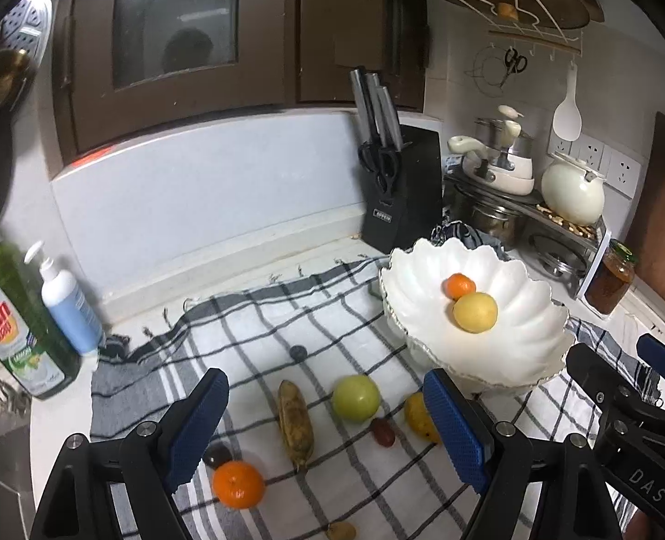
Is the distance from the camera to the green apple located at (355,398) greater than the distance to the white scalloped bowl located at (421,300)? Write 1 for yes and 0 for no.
0
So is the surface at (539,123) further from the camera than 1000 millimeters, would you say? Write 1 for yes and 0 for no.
0
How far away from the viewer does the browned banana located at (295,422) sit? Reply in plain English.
Estimated at 233 millimeters.
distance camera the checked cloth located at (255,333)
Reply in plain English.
Around 356 millimeters.
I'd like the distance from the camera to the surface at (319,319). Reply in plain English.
The surface at (319,319) sits about 381 millimeters away.
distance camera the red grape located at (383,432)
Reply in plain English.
About 237 millimeters.
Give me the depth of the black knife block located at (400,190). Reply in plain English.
Approximately 457 millimeters.
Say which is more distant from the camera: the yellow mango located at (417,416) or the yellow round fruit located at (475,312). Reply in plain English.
My answer is the yellow round fruit.
